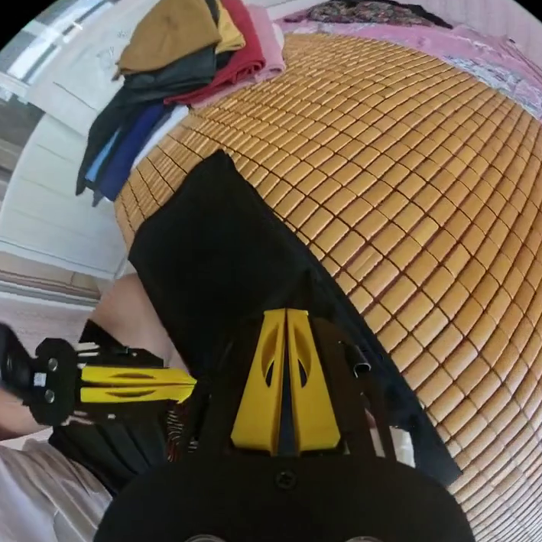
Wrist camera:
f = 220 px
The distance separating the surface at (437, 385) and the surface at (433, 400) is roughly 18mm.
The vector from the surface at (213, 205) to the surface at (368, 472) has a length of 353mm.
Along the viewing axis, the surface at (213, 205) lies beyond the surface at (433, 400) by 165mm.
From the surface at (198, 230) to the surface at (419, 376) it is 359mm.
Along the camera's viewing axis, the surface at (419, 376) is 181mm out.
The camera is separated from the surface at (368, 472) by 34mm.
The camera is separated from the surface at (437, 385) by 169mm.
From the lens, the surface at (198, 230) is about 328mm away.
